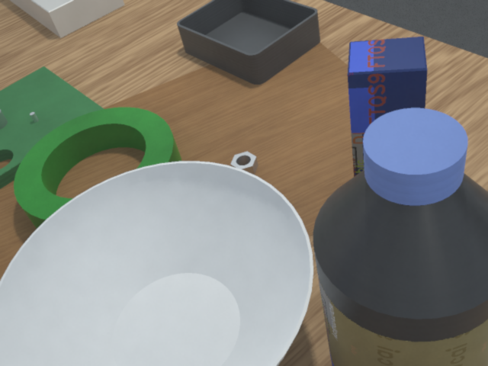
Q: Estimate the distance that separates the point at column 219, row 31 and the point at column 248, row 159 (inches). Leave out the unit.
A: 7
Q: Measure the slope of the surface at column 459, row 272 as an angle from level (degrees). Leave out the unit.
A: 53
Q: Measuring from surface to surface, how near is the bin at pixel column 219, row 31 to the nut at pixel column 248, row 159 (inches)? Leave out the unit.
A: 4
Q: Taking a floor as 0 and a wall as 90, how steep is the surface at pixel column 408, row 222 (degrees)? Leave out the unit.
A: 53
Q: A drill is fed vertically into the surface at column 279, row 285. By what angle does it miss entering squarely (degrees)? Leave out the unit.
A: 47
